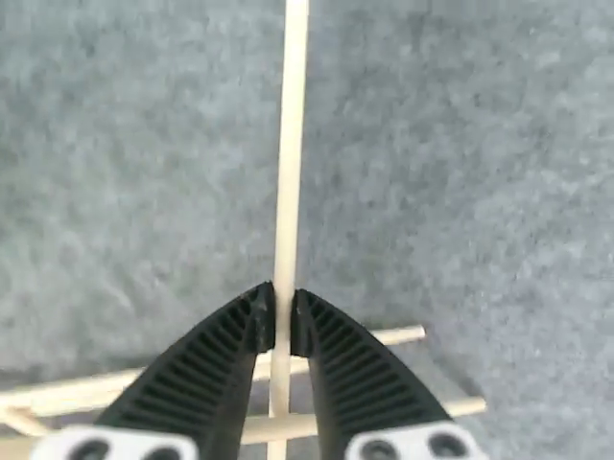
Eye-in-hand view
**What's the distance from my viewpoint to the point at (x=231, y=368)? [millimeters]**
Close to 96 millimeters.

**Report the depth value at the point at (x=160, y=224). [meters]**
Roughly 0.171 meters.

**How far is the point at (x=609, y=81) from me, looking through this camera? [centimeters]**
Somewhere near 17.9 centimeters.

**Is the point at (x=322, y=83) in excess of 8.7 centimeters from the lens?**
Yes

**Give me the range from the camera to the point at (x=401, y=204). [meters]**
I'd estimate 0.179 meters.

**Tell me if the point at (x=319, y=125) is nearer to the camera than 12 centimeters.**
No

